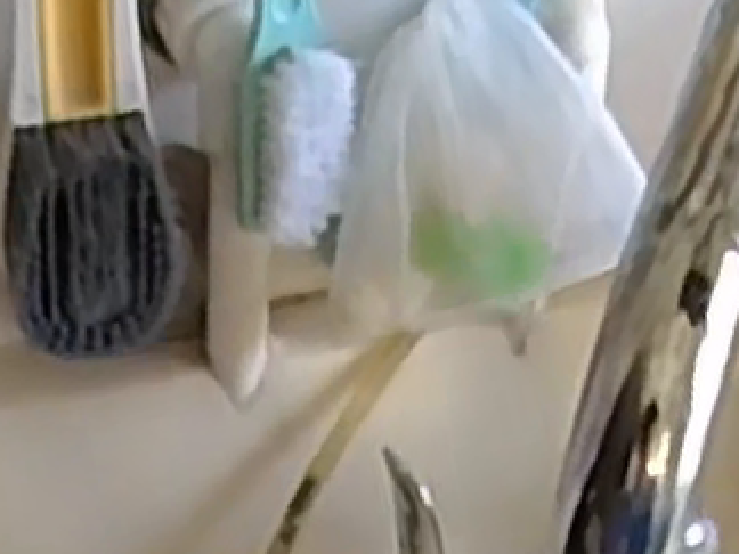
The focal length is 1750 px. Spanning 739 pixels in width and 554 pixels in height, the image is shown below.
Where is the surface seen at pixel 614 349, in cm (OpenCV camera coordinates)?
(4.1, 1.2, 29.4)

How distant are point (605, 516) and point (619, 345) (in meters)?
0.029

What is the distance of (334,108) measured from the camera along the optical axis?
1.671 ft

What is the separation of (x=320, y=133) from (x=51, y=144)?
78mm

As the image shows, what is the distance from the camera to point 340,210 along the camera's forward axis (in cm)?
53.8

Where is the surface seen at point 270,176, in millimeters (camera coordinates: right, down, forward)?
(-29, -30, 516)

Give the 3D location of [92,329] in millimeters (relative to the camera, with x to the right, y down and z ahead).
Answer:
(-84, 16, 530)

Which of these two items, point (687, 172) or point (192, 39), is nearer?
point (687, 172)

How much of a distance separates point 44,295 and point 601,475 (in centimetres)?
26.2

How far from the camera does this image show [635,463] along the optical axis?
0.957 ft

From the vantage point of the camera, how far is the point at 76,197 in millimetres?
490

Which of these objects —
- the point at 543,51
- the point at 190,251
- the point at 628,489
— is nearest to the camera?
the point at 628,489

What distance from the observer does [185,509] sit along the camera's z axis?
2.036 feet

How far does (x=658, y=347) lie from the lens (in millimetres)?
292

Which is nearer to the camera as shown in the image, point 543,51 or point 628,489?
point 628,489

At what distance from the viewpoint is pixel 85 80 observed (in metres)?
0.495

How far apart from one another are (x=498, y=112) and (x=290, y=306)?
0.120 metres

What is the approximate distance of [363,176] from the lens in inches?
20.94

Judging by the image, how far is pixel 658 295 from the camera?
0.296m

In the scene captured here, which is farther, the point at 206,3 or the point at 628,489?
the point at 206,3

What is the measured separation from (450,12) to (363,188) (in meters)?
0.062

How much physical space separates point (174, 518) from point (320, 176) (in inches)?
6.45

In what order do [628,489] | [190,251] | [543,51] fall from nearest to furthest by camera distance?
[628,489] → [543,51] → [190,251]
